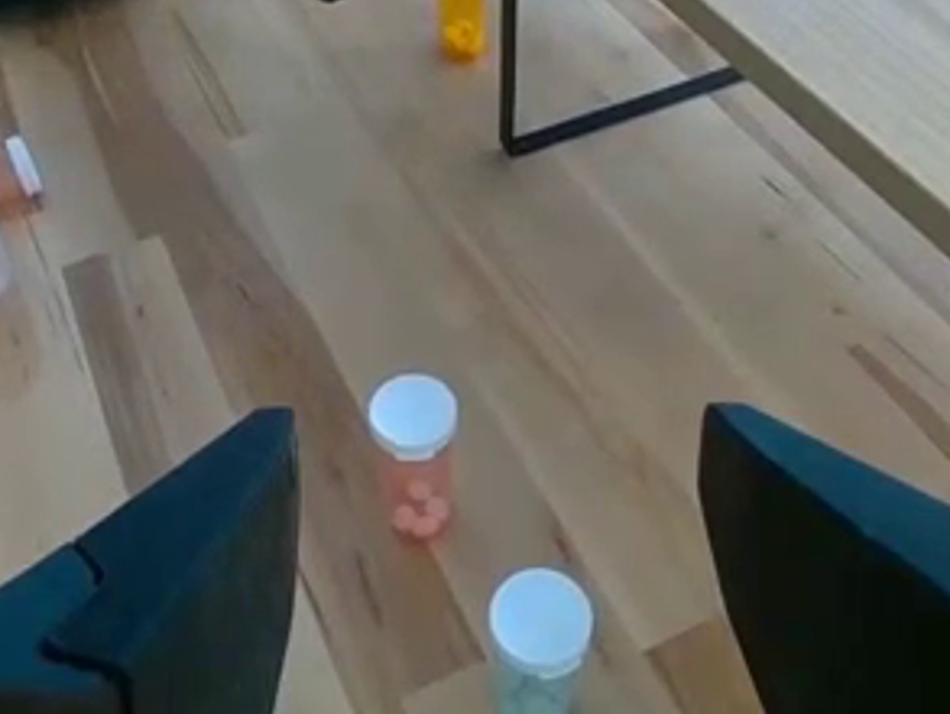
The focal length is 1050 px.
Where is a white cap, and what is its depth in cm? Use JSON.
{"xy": [543, 621], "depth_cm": 26.8}
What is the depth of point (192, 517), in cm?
7.9
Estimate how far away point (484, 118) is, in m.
0.508
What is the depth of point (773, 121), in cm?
49.8
